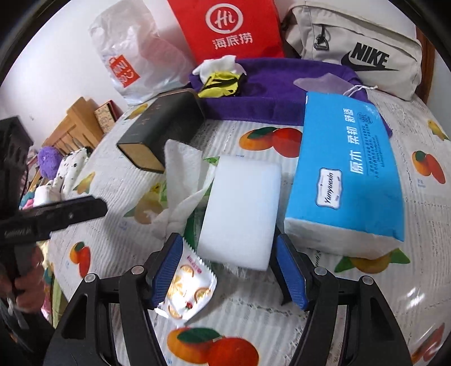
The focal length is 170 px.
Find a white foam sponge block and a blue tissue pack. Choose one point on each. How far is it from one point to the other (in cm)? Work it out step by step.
White foam sponge block: at (237, 233), depth ≈ 11.5 cm
Blue tissue pack: at (345, 207), depth ≈ 8.5 cm
Difference across the image ≈ 6.5 cm
Depth difference = 11.5 - 8.5 = 3.0 cm
Straight-line distance = √(difference across the image² + depth difference²) = √(6.5² + 3.0²) = 7.2 cm
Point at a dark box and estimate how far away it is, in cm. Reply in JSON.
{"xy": [176, 116], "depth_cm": 20.6}
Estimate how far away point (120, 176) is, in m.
0.258
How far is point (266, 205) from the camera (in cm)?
11.9
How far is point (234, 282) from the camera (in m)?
0.131
